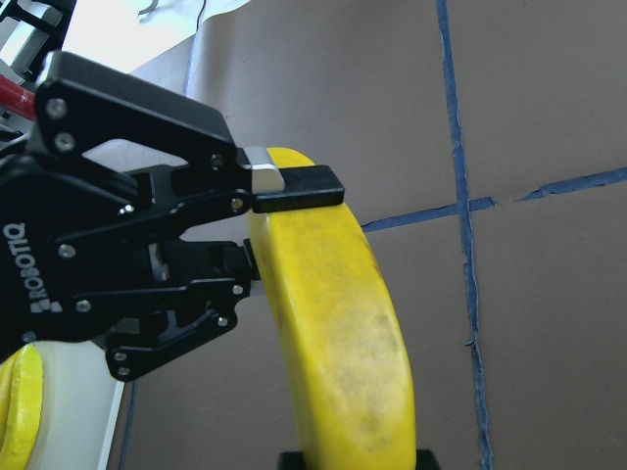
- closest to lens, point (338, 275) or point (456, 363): Point (338, 275).
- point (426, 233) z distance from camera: 38.7 centimeters.
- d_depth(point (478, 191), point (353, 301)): 23.9 centimeters.
